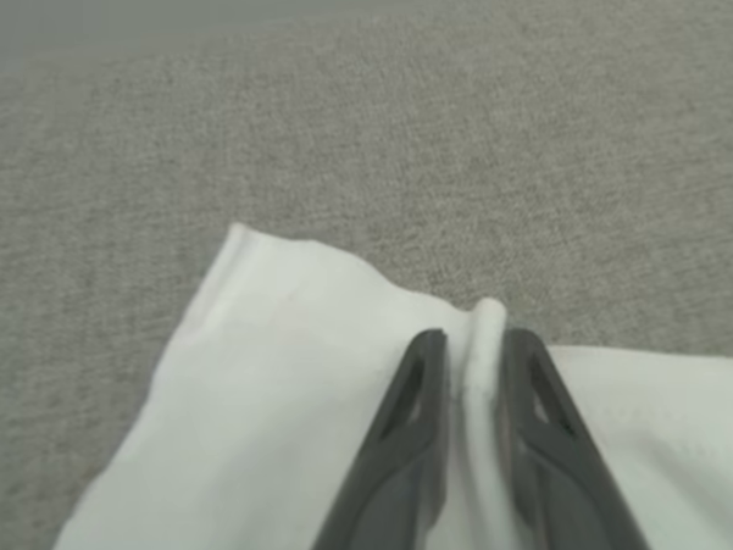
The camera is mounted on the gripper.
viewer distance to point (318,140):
0.14 m.
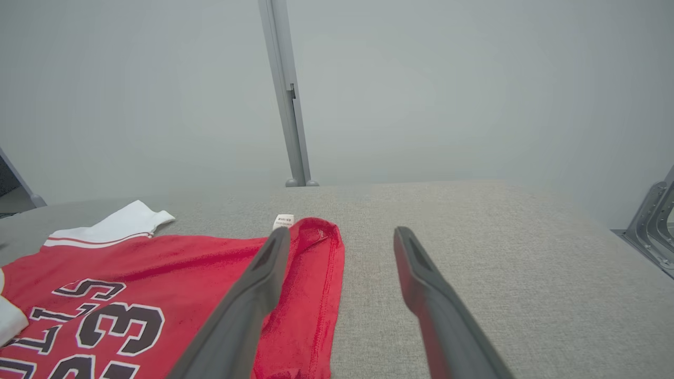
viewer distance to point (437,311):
0.07 m.
